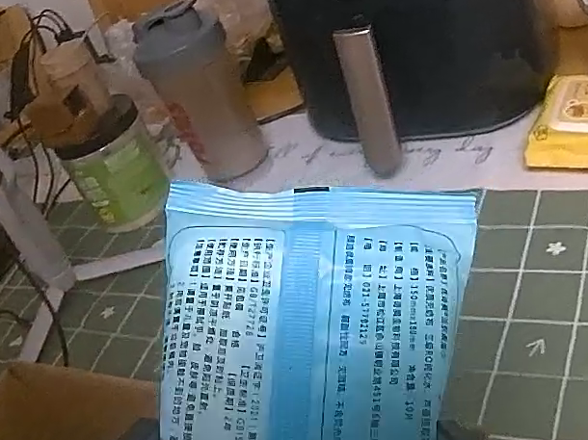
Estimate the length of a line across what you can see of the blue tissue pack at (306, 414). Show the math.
Actual span ≈ 5.3 cm
Opposite edges: (160, 409), (437, 419)
Span in pixels = √((437 − 160)² + (419 − 409)²) = 277 px
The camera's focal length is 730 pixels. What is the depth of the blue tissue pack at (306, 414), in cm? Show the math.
Depth = focal length × actual span / span in pixels = 730 × 5.3 / 277 = 14.0 cm
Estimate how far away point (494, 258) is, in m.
0.543
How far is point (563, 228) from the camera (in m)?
0.540
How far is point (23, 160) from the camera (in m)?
1.021
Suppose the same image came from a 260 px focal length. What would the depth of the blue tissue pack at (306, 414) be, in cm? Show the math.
Depth = focal length × actual span / span in pixels = 260 × 5.3 / 277 = 5.0 cm
